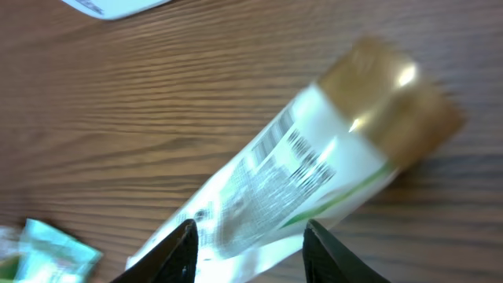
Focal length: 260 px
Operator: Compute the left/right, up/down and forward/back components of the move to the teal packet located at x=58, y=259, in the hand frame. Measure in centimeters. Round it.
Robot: Left: 16 centimeters, down: 11 centimeters, forward: 8 centimeters.
